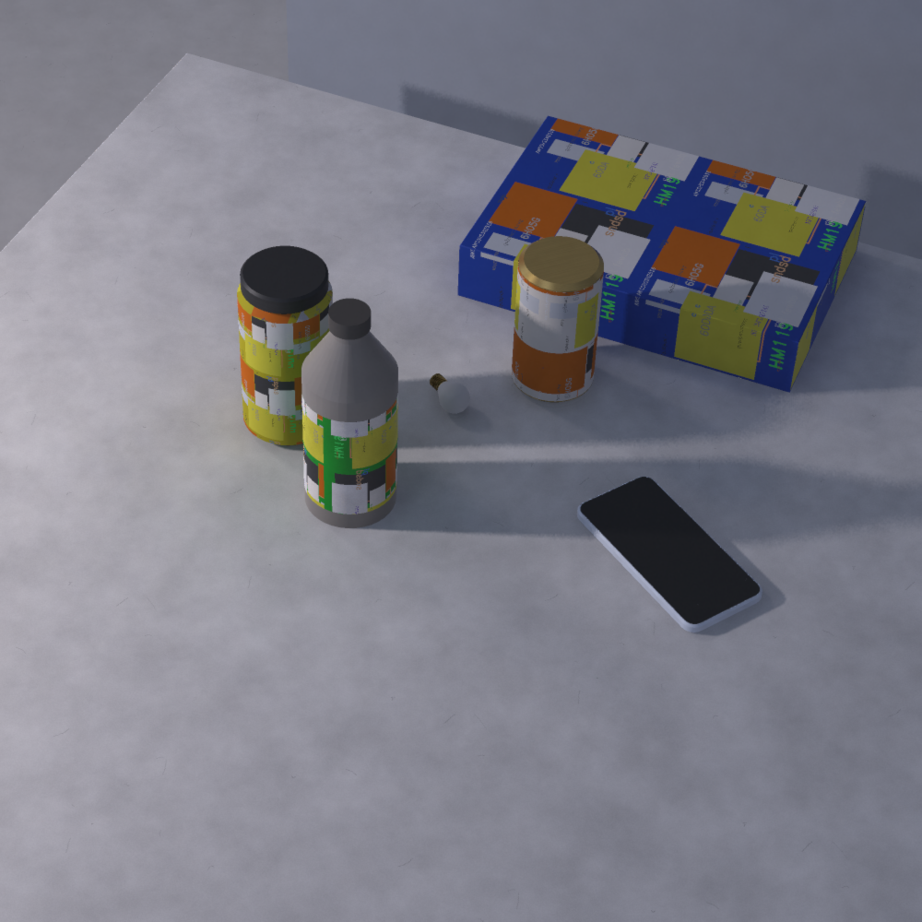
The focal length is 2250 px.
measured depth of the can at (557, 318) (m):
1.72
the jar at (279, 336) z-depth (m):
1.66
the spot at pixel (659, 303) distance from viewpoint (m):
1.80
